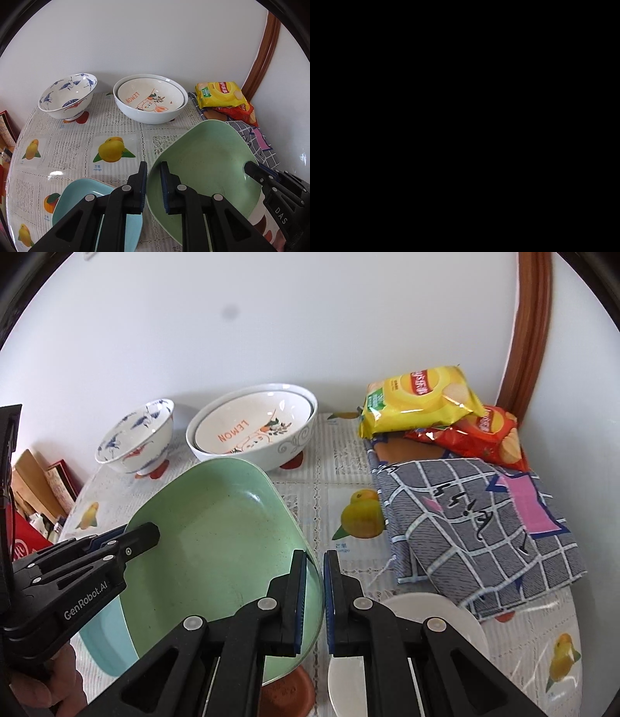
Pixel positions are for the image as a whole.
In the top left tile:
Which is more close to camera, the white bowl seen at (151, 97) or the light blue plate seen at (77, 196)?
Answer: The light blue plate.
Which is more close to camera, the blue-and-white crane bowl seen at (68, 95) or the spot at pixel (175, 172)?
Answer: The spot at pixel (175, 172).
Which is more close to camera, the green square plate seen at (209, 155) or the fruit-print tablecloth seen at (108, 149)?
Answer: The green square plate.
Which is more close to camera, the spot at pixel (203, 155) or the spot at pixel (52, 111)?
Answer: The spot at pixel (203, 155).
